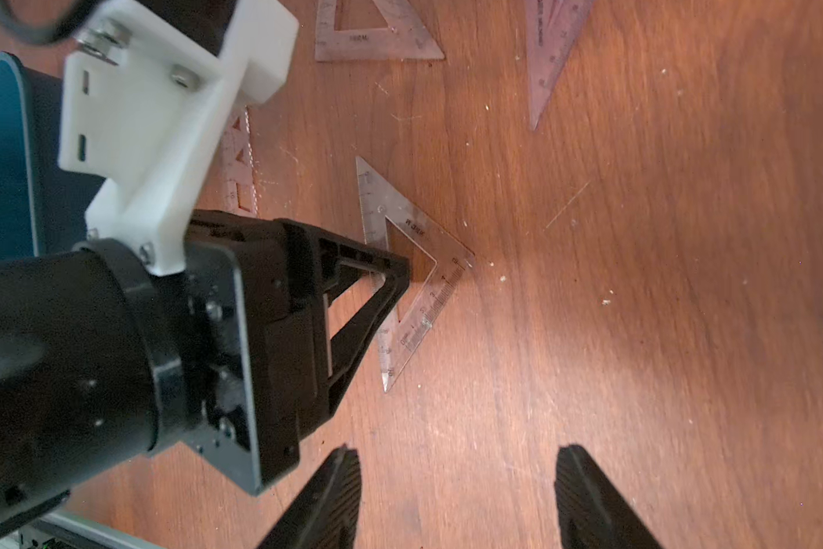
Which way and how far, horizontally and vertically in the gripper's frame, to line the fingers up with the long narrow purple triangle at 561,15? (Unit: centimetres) Move 3.8 cm to the right and 9.7 cm up.
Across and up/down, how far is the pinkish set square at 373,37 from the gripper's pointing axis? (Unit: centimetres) In the end effector's frame, pointing the fingers straight at the pinkish set square at 373,37 calls for a shift of 4.9 cm to the left and 9.0 cm up.
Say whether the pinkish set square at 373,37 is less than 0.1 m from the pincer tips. No.
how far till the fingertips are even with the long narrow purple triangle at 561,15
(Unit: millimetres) Close to 122 mm.
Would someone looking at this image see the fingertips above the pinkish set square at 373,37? No.
